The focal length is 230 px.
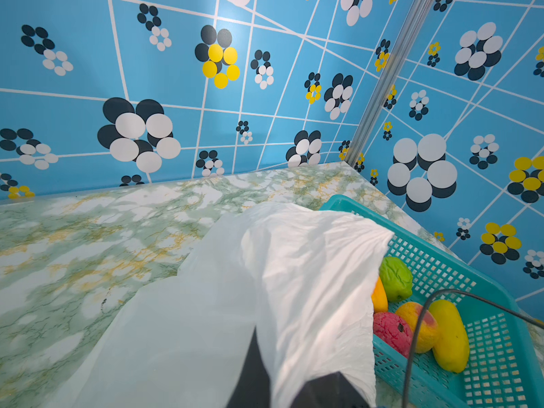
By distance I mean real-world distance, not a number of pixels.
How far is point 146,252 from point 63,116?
285mm

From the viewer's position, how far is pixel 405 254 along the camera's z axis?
19.33 inches

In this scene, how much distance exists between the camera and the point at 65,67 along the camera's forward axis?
1.234 feet

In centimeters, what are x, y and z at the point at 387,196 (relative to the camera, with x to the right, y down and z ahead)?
(41.3, -2.7, 82.4)

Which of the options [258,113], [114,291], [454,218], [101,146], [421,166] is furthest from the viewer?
[421,166]

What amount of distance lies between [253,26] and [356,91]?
0.408 m

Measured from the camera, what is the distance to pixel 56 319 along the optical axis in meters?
0.320

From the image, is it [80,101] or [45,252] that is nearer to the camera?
[45,252]

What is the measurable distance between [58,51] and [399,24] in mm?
824

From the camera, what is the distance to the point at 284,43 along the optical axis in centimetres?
52.8

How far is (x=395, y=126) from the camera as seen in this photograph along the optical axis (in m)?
0.758

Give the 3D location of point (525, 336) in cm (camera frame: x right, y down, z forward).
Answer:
(36.4, 17.9, 34.5)

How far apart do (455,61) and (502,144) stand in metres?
0.237

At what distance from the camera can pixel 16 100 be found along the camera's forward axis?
373 millimetres

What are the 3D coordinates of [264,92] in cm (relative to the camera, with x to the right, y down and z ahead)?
(-2.0, -27.4, 58.1)

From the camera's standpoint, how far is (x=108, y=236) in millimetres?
425

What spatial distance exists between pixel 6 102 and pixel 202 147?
345 mm

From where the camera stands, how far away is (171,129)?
52.5cm

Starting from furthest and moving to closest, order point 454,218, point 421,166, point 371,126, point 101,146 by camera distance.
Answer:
point 371,126
point 421,166
point 454,218
point 101,146

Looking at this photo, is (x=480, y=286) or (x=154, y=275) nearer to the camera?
(x=154, y=275)

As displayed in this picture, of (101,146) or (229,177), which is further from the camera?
(229,177)

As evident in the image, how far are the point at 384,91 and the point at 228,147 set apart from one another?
0.547 metres

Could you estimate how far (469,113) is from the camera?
59.2 centimetres
